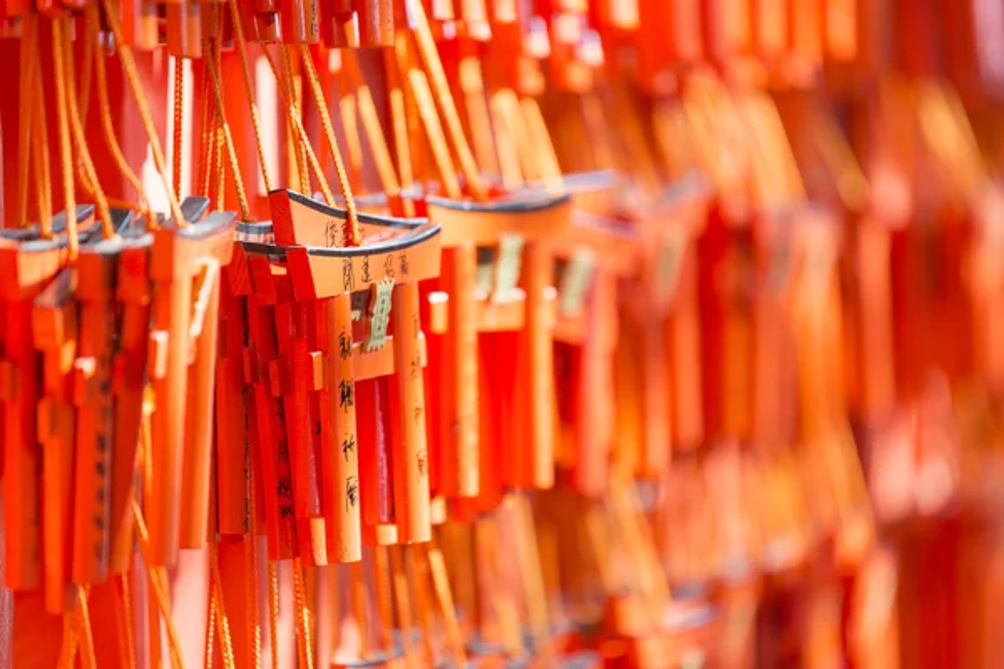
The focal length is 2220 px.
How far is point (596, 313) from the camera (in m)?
1.06
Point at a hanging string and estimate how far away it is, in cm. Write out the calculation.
Position in the image: (64, 139)
Endpoints: (56, 20), (74, 258)
Span in the image = √((74 - 56)² + (258 - 20)²) = 239 px
Physical span ≈ 9.0 cm
Depth = focal length · physical span / span in the image = 2220 · 9.0 / 239 = 83.6 cm
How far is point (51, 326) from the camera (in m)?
0.79
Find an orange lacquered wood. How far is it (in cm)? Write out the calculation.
Position in the image: (174, 382)
Endpoints: (161, 562), (191, 224)
Span in the image = √((191 - 161)² + (562 - 224)²) = 339 px
Physical span ≈ 12.5 cm
Depth = focal length · physical span / span in the image = 2220 · 12.5 / 339 = 81.9 cm
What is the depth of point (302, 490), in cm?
87.6
